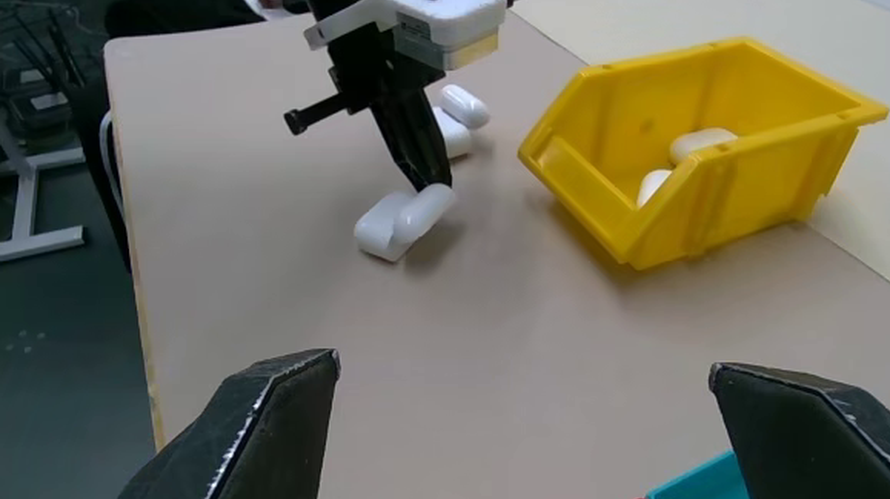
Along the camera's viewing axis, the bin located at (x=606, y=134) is 38.5 cm out.
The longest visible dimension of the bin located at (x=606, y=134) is 18.8 cm.
